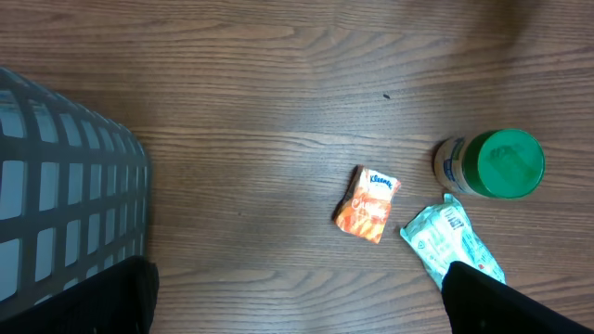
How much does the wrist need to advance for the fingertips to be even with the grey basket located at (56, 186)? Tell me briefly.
Close to 3.1 in.
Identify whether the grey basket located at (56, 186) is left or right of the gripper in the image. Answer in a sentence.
I'd say left.
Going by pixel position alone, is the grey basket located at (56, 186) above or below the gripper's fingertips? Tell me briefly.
In the frame, the grey basket located at (56, 186) is above the gripper's fingertips.
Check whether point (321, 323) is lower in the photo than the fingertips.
Yes.
